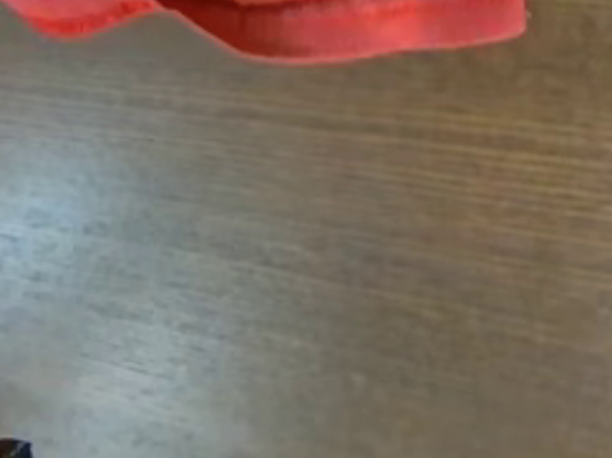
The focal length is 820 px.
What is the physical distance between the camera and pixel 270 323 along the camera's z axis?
233 millimetres

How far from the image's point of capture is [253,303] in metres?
0.233

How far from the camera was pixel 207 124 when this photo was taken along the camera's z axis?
21.8 cm

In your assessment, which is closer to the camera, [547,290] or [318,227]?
[547,290]

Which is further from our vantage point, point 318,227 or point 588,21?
point 318,227

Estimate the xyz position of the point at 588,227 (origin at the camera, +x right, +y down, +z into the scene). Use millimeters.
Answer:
(64, 0, 181)

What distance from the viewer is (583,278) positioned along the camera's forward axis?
0.609ft

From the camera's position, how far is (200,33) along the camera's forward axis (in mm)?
209

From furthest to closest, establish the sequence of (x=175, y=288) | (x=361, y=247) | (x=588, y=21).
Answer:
(x=175, y=288) → (x=361, y=247) → (x=588, y=21)

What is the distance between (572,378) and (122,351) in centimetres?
13.9

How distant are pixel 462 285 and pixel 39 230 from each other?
135mm

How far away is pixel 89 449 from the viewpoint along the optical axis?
0.946 ft

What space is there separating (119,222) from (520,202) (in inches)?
4.68

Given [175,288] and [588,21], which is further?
[175,288]

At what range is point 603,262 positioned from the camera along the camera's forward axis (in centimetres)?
18.2

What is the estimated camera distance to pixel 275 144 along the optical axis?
21.1cm

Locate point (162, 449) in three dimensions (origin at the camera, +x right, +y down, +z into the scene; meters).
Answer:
(-0.045, 0.070, 0.272)

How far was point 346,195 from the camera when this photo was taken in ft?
0.678

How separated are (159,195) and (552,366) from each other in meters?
0.116

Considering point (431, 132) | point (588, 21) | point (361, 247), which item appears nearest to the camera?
point (588, 21)

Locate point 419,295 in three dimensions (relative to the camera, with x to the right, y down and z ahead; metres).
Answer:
(0.029, 0.017, 0.208)

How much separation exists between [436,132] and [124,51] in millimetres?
89

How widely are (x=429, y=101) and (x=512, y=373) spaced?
0.072 m
